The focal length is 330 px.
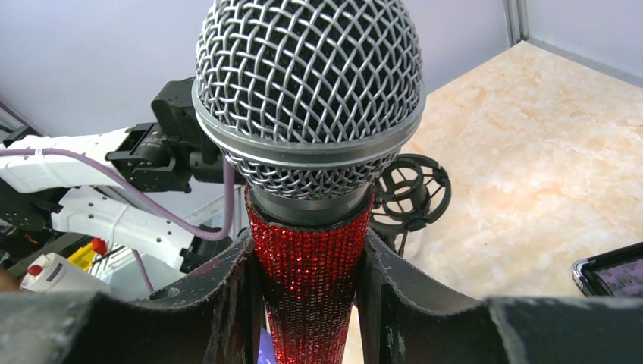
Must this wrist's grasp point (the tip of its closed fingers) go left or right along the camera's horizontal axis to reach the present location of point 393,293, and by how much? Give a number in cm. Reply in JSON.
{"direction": "right", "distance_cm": 2.0}

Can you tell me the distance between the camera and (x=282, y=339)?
13.6 centimetres

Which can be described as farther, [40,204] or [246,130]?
[40,204]

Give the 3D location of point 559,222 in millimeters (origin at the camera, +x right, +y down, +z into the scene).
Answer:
(317, 51, 433)

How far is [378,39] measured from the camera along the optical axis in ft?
0.209

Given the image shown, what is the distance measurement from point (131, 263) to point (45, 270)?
0.185m

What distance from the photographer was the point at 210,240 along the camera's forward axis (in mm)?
533

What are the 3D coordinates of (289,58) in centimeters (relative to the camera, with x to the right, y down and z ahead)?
(-0.6, -2.4, 6.2)

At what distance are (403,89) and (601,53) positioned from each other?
2.446ft

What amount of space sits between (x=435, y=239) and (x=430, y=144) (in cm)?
21.8

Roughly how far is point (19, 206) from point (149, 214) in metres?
0.160

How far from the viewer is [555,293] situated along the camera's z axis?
38.4cm

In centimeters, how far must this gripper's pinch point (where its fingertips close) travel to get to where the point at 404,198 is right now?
19.0

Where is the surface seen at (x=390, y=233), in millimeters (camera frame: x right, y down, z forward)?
(66, 47, 318)

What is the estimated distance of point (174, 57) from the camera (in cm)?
64.9

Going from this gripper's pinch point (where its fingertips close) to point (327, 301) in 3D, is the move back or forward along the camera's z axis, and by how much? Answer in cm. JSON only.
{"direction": "back", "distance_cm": 3.4}

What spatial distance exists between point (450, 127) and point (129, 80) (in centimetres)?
65.2

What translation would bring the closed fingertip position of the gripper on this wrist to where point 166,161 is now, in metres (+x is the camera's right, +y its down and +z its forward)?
(-0.166, -0.046, 0.209)

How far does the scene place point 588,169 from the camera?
460mm

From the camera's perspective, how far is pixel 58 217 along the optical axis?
0.474 metres

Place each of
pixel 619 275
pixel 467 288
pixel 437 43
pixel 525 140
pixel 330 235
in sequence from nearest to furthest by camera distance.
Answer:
pixel 330 235 < pixel 619 275 < pixel 467 288 < pixel 525 140 < pixel 437 43

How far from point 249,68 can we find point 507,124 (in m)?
0.629

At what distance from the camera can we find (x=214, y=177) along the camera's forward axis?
0.368 meters

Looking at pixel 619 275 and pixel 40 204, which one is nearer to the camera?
pixel 619 275

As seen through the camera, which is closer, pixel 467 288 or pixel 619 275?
pixel 619 275

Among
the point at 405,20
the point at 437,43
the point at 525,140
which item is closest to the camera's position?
the point at 405,20

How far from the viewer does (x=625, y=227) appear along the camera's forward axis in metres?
0.393
